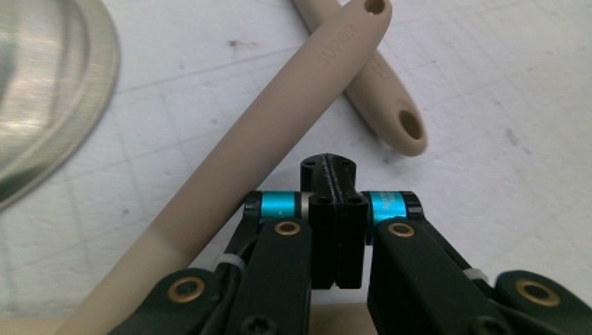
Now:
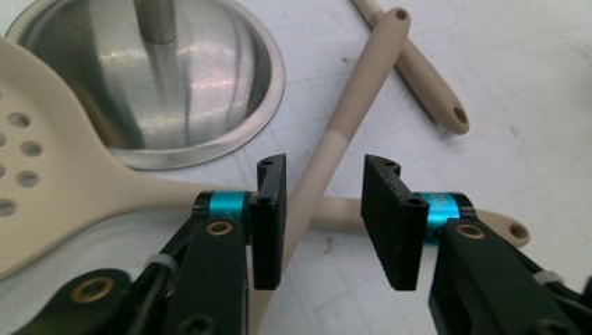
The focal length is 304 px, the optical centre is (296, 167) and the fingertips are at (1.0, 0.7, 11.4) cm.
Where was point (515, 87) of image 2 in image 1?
[519, 65]
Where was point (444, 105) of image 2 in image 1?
[384, 107]
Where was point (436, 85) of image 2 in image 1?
[372, 75]
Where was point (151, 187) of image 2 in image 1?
out of view
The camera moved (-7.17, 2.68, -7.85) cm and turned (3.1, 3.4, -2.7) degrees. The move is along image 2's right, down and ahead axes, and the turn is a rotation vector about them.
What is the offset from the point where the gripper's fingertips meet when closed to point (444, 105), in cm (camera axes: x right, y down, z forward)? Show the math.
Match in image 1: (384, 107)
Lens distortion: small
Corrected for the turn = (384, 107) rotated by (-3.1, -3.4, 2.7) degrees = (366, 128)
Parallax in x = 366 - 444 = -78 px
Pixels from centre = 366 - 296 = 70 px
Depth = (focal length * move right - pixels from centre * move ahead) / parallax = (304 * (-7.17) - 70 * (-7.85)) / (-78) = (-2179.68 - (-549.5)) / (-78) = -1630.18 / (-78) = 20.9 cm
Right of the camera = (x - centre x) * depth / focal length = (444 - 296) * 20.9 / 304 = 10.2 cm
Down from the camera = (y - centre y) * depth / focal length = (105 - 167) * 20.9 / 304 = -4.3 cm
Offset = (right, down, depth) - fingertips = (10.2, -4.3, 20.9) - (1.0, 0.7, 11.4) = (9.2, -5.0, 9.5) cm
Between the fingers? no
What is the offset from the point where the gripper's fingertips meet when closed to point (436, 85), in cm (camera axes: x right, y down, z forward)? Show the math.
Match in image 1: (372, 75)
Lens distortion: small
Corrected for the turn = (372, 75) rotated by (-3.1, -3.4, 2.7) degrees = (356, 97)
Parallax in x = 356 - 436 = -80 px
Pixels from centre = 356 - 296 = 60 px
Depth = (focal length * move right - pixels from centre * move ahead) / parallax = (304 * (-7.17) - 60 * (-7.85)) / (-80) = (-2179.68 - (-471)) / (-80) = -1708.68 / (-80) = 21.4 cm
Right of the camera = (x - centre x) * depth / focal length = (436 - 296) * 21.4 / 304 = 9.9 cm
Down from the camera = (y - centre y) * depth / focal length = (85 - 167) * 21.4 / 304 = -5.8 cm
Offset = (right, down, depth) - fingertips = (9.9, -5.8, 21.4) - (1.0, 0.7, 11.4) = (8.9, -6.5, 10.0) cm
Between the fingers? no
